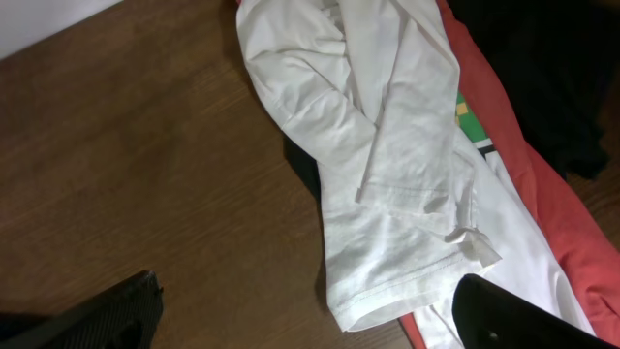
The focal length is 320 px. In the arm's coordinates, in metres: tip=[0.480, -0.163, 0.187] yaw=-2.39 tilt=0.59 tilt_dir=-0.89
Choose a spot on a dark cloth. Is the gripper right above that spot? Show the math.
Dark cloth: pixel (552, 68)
Spot straight below the gripper: (298, 244)
Offset right in the picture: about 0.241 m
Offset up in the picture: about 0.167 m
Picture right, in the arm's axes = (cos(yaw), sin(yaw)) = (cos(-2.39), sin(-2.39)) = (-0.731, -0.683)
Picture up, in the arm's axes = (-sin(yaw), cos(yaw)) = (0.683, -0.731)
Move = offset right * picture right + offset up * picture up = 0.241 * (-0.731, -0.683) + 0.167 * (0.683, -0.731) = (-0.062, -0.287) m
Goal = tip + move = (0.480, -0.163) + (-0.062, -0.287) = (0.418, -0.450) m
Length of the move = sqrt((-0.062)^2 + (-0.287)^2) = 0.294 m
Lined up (within 0.02 m)? 0.294 >= 0.02, so no
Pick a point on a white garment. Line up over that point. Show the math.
White garment: pixel (387, 165)
Spot straight below the gripper: (298, 244)
Offset right in the picture: about 0.073 m
Offset up in the picture: about 0.068 m
Picture right, in the arm's axes = (cos(yaw), sin(yaw)) = (cos(-2.39), sin(-2.39)) = (-0.731, -0.683)
Picture up, in the arm's axes = (-sin(yaw), cos(yaw)) = (0.683, -0.731)
Move = offset right * picture right + offset up * picture up = 0.073 * (-0.731, -0.683) + 0.068 * (0.683, -0.731) = (-0.007, -0.100) m
Goal = tip + move = (0.480, -0.163) + (-0.007, -0.100) = (0.473, -0.263) m
Length of the move = sqrt((-0.007)^2 + (-0.100)^2) = 0.100 m
Already lined up (within 0.02 m)? 0.100 >= 0.02, so no
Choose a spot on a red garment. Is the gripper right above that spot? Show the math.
Red garment: pixel (552, 195)
Spot straight below the gripper: (298, 244)
Offset right in the picture: about 0.225 m
Offset up in the picture: about 0.046 m
Picture right, in the arm's axes = (cos(yaw), sin(yaw)) = (cos(-2.39), sin(-2.39)) = (-0.731, -0.683)
Picture up, in the arm's axes = (-sin(yaw), cos(yaw)) = (0.683, -0.731)
Move = offset right * picture right + offset up * picture up = 0.225 * (-0.731, -0.683) + 0.046 * (0.683, -0.731) = (-0.133, -0.187) m
Goal = tip + move = (0.480, -0.163) + (-0.133, -0.187) = (0.347, -0.350) m
Length of the move = sqrt((-0.133)^2 + (-0.187)^2) = 0.229 m
Lined up (within 0.02 m)? 0.229 >= 0.02, so no
